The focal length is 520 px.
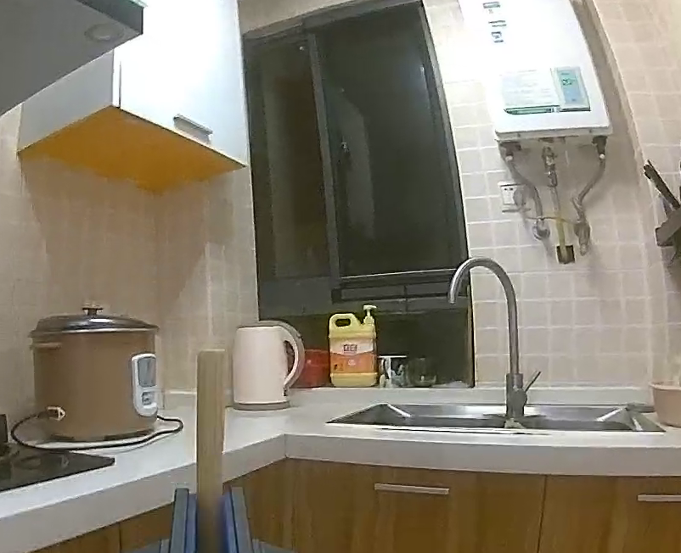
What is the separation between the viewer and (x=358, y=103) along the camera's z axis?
1.726 m

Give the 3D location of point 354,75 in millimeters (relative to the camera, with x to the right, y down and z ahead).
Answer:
(79, -702, 1738)

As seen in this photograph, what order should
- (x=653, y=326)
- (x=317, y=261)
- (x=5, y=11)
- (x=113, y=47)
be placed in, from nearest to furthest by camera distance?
(x=5, y=11)
(x=113, y=47)
(x=653, y=326)
(x=317, y=261)

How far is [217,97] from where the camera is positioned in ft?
4.503

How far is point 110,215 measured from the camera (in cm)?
139.1

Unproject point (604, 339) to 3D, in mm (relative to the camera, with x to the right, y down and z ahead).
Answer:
(741, 132, 1320)

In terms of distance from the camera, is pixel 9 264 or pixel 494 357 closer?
pixel 9 264

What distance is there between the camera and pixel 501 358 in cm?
141.8

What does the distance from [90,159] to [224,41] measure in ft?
1.811

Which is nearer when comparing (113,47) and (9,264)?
(113,47)

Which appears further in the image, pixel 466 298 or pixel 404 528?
pixel 466 298

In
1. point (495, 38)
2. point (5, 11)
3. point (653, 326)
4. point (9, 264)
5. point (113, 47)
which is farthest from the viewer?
point (495, 38)

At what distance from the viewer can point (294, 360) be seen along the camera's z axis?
147.1 centimetres

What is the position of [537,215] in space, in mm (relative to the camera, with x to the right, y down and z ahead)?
(563, -189, 1417)

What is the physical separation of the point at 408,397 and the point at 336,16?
131.9 centimetres

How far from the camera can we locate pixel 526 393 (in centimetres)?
134.3

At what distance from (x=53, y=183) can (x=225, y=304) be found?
0.623 m

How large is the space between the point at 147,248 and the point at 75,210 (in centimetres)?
29.0

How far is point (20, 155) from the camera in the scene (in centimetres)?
111.2

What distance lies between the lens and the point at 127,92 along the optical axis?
3.396ft

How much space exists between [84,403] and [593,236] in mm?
1340

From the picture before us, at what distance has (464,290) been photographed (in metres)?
1.500

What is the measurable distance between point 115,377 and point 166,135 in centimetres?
60.4
